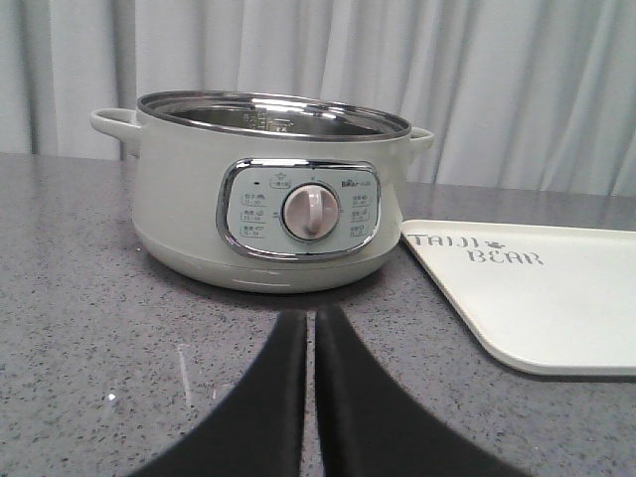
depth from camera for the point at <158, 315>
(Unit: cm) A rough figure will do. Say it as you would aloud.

thirty-six centimetres

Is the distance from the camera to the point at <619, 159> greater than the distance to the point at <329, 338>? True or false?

true

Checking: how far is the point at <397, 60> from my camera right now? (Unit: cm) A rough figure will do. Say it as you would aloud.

seventy-five centimetres

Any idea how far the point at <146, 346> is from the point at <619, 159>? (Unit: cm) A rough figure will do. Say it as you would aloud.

eighty-three centimetres

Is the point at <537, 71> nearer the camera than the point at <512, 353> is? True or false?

false

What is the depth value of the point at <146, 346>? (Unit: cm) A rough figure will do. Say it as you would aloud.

thirty-two centimetres

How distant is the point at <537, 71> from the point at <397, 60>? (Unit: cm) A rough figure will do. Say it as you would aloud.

twenty-three centimetres

